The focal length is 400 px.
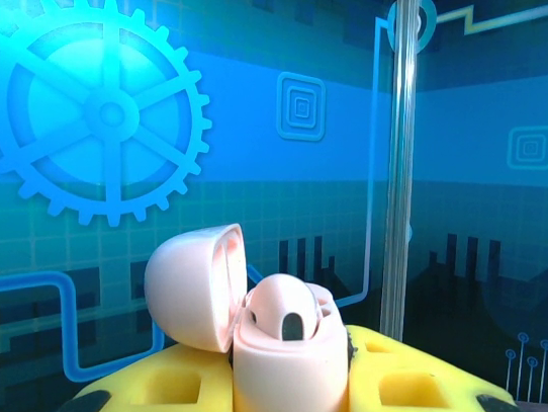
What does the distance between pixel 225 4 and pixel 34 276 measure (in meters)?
0.464

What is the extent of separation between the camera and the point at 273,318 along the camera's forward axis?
67 mm

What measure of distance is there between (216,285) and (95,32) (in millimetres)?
528

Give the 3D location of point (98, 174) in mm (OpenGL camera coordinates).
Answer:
(-226, 40, -513)

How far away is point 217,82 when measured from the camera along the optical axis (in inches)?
23.84

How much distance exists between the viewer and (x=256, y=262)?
2.227 feet

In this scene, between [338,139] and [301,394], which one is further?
[338,139]

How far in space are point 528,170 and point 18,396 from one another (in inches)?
32.98

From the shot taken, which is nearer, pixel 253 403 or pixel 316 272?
pixel 253 403

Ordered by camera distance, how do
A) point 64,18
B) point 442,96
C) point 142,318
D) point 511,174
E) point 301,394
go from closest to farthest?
point 301,394
point 64,18
point 142,318
point 511,174
point 442,96

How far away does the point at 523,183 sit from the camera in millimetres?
690

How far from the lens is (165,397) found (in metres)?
0.071

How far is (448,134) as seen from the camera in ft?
2.613

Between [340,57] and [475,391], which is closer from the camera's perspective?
[475,391]

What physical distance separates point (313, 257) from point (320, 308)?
0.693 metres

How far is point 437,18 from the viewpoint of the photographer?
2.629ft

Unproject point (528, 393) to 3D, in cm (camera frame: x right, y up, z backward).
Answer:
(46.5, -34.2, -69.7)

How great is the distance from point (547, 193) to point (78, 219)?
73.7 cm

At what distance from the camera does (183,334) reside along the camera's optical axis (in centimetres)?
7.1

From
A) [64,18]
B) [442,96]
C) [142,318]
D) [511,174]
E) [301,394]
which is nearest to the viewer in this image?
[301,394]

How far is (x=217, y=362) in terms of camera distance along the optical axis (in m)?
0.072

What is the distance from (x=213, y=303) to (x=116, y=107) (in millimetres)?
512

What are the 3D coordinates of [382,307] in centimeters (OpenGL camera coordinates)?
(25.3, -23.5, -90.5)
